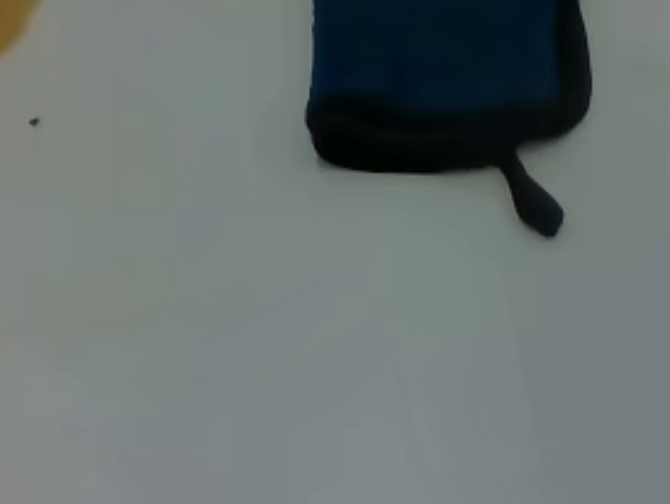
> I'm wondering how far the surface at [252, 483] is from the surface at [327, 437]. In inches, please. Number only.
1.2
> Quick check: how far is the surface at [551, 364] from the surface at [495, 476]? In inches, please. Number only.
1.9
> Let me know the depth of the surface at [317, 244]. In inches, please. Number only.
21.9
